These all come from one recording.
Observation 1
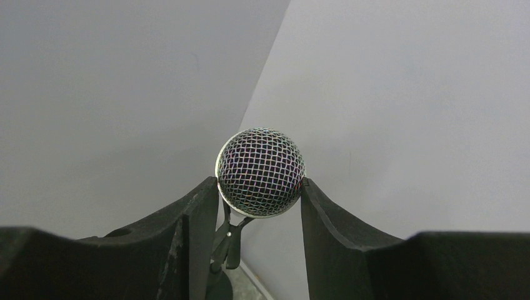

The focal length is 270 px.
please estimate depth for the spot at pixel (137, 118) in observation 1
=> 11.9 inches.
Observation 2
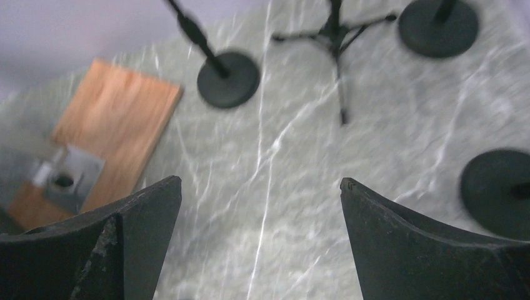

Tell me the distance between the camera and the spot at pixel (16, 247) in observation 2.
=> 2.1 inches.
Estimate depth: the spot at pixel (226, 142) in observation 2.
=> 17.1 inches.
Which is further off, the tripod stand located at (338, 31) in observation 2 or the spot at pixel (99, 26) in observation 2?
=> The spot at pixel (99, 26) in observation 2.
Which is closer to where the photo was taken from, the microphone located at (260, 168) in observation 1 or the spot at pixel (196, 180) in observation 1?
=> The microphone located at (260, 168) in observation 1.
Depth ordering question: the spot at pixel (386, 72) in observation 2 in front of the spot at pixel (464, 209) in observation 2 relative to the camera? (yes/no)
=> No.
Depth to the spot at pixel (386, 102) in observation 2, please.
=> 15.5 inches.
